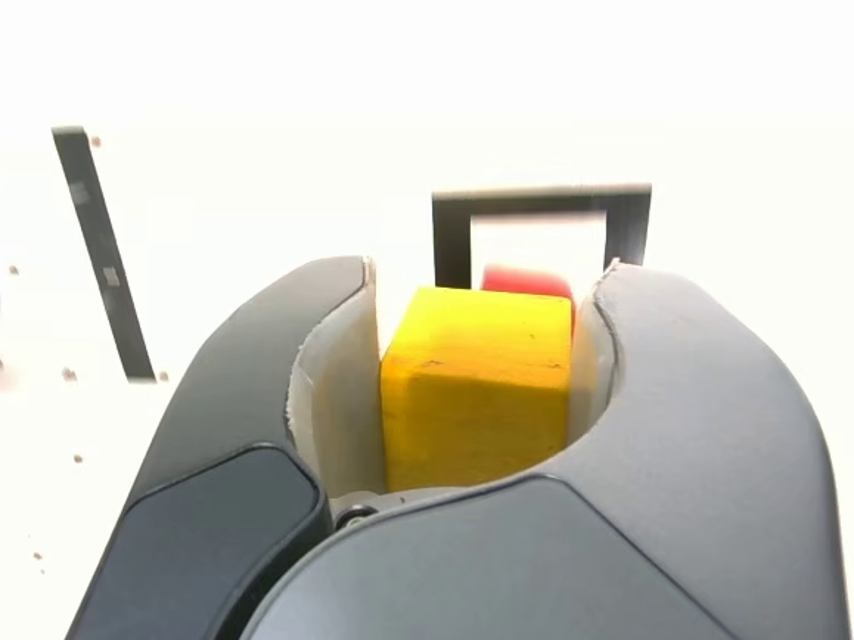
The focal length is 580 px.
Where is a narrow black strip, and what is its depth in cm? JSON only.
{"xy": [73, 142], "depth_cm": 29.1}
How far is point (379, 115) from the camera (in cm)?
25.9
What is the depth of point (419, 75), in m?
0.25
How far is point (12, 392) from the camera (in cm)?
37.2
